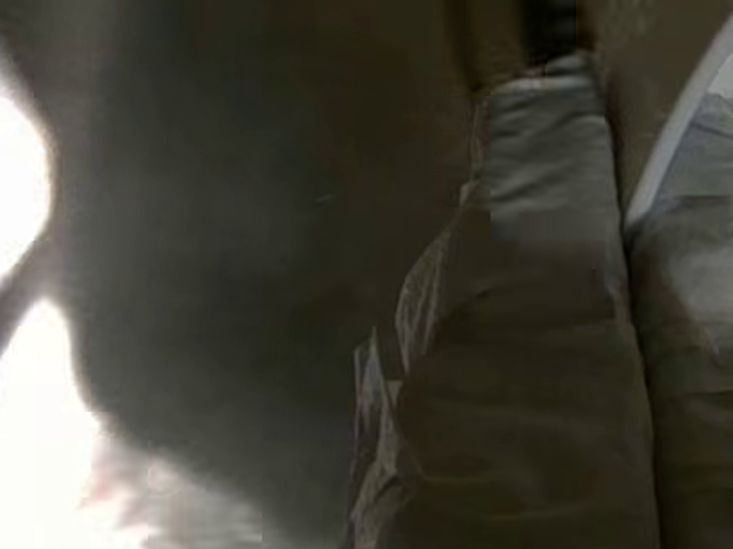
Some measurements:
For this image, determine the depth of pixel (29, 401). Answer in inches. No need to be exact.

11 inches

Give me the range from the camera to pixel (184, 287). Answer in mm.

274 millimeters

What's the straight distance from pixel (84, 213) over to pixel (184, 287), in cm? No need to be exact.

3 centimeters

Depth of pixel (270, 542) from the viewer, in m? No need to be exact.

0.28 meters

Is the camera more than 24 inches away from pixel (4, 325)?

nope

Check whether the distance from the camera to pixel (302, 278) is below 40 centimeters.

yep

